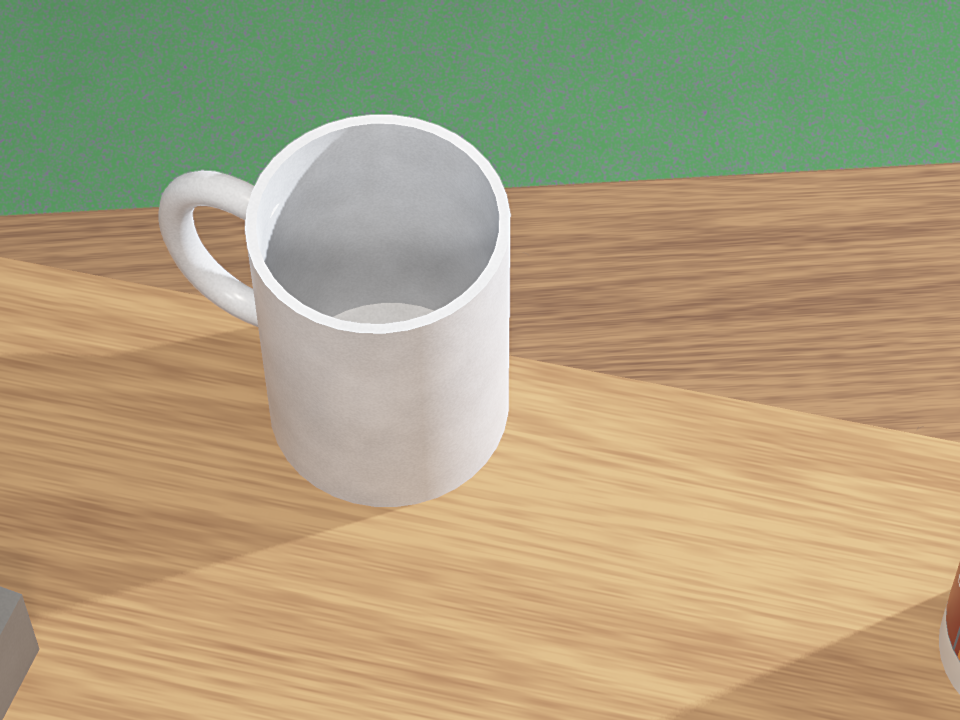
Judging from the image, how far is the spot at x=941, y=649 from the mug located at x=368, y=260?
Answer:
around 20.4 cm
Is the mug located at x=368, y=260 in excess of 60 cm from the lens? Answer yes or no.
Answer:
yes
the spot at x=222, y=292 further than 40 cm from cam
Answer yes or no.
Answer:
yes
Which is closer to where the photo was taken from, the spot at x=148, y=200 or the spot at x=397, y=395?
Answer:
the spot at x=397, y=395
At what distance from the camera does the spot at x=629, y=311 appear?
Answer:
around 84.9 cm
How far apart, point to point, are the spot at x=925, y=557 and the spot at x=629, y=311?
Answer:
around 12.0 cm
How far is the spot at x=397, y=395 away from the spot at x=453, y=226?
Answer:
around 6.5 cm
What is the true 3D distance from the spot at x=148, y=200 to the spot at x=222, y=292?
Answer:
around 101.1 cm
